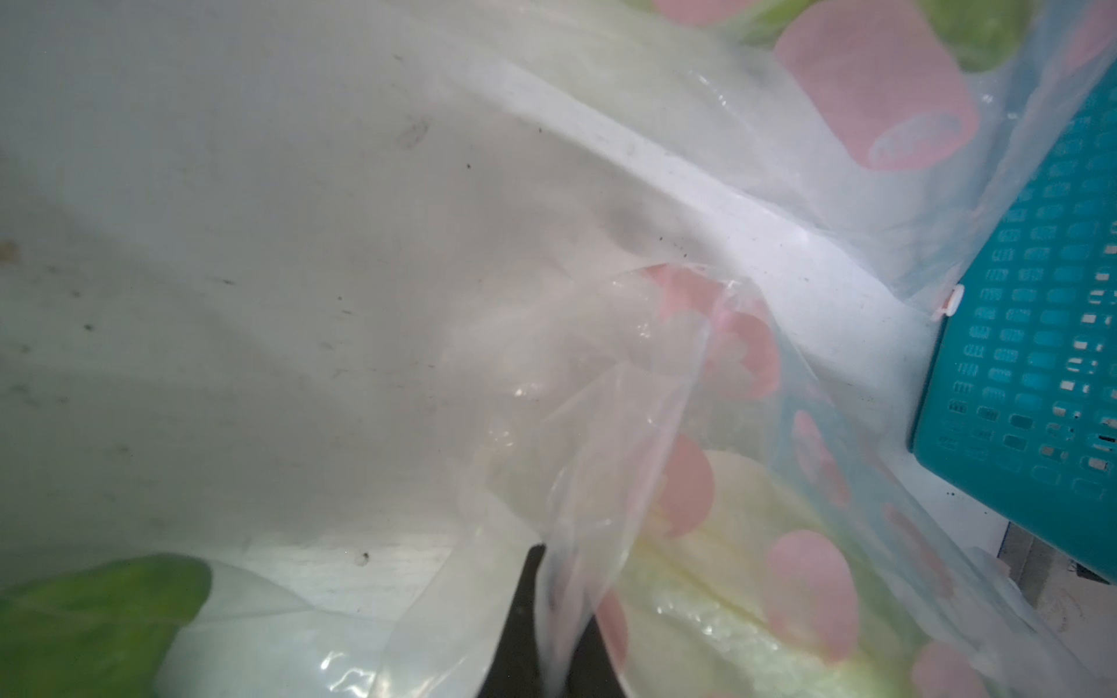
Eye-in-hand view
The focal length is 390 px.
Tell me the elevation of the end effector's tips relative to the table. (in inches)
Approx. 1.3 inches
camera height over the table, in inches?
Approx. 4.3 inches
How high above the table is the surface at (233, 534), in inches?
Approx. 0.0 inches
